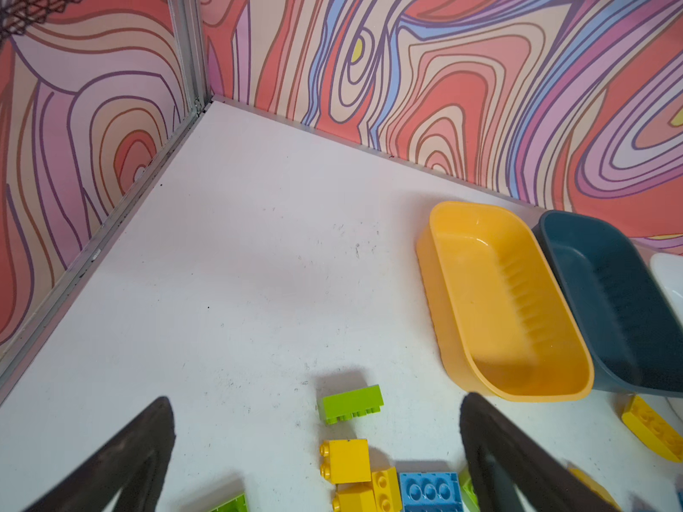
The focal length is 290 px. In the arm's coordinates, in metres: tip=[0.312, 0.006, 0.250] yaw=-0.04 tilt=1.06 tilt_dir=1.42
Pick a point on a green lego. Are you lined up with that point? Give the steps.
Green lego: at (357, 402)
Where the gripper would land if lowered straight down: (262, 441)
Offset right in the picture ≈ 0.092 m
Offset up in the picture ≈ 0.032 m
Picture right, in the arm's axes = (cos(yaw), sin(yaw)) = (cos(-0.04), sin(-0.04)) = (0.999, -0.040)
Picture up, in the arm's axes = (-sin(yaw), cos(yaw)) = (0.040, 0.999)
Move = offset right * picture right + offset up * picture up = 0.092 * (0.999, -0.040) + 0.032 * (0.040, 0.999) = (0.093, 0.028) m
Target = tip + move = (0.312, 0.006) + (0.093, 0.028) = (0.405, 0.034) m
Length of the move = sqrt(0.093^2 + 0.028^2) = 0.097 m
Lined up (within 0.02 m)? 0.097 >= 0.02, so no
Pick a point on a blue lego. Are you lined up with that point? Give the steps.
Blue lego: at (431, 491)
Where the gripper would land if lowered straight down: (262, 441)
Offset right in the picture ≈ 0.173 m
Offset up in the picture ≈ -0.041 m
Picture right, in the arm's axes = (cos(yaw), sin(yaw)) = (cos(-0.04), sin(-0.04)) = (0.999, -0.040)
Picture up, in the arm's axes = (-sin(yaw), cos(yaw)) = (0.040, 0.999)
Move = offset right * picture right + offset up * picture up = 0.173 * (0.999, -0.040) + (-0.041) * (0.040, 0.999) = (0.171, -0.048) m
Target = tip + move = (0.312, 0.006) + (0.171, -0.048) = (0.483, -0.042) m
Length of the move = sqrt(0.171^2 + (-0.048)^2) = 0.178 m
Lined up (within 0.02 m)? 0.178 >= 0.02, so no
